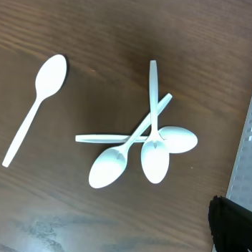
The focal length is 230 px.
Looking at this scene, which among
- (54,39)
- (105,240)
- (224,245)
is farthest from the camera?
(54,39)

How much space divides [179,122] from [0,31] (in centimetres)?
29.5

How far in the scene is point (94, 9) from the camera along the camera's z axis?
355 millimetres

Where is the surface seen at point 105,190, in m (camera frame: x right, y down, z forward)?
(-0.028, 0.085, 0.306)

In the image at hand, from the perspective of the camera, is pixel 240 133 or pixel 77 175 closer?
pixel 77 175

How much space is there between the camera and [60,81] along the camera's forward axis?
12.36 inches

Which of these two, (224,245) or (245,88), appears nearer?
(224,245)

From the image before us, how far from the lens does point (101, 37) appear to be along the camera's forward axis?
34.8cm

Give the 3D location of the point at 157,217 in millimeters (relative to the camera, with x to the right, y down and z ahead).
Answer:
(41, 119, 310)

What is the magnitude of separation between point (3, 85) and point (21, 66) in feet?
0.122

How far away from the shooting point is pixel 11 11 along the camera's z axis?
33.5 centimetres

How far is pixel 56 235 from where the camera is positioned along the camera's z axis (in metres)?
0.286

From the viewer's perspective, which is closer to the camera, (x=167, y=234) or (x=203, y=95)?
(x=167, y=234)

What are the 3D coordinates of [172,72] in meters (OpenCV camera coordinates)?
(0.068, -0.079, 0.354)

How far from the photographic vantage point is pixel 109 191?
0.307 metres

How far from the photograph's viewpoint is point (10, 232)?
277 millimetres

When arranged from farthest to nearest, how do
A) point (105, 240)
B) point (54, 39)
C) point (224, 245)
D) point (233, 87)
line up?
point (233, 87) → point (54, 39) → point (105, 240) → point (224, 245)

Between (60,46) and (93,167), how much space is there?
0.601ft

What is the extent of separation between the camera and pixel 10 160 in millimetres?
293

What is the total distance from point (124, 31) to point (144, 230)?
0.935ft

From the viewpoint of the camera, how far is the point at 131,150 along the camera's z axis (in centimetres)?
32.2

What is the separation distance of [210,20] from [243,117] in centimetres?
15.9

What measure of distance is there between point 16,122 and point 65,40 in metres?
0.141
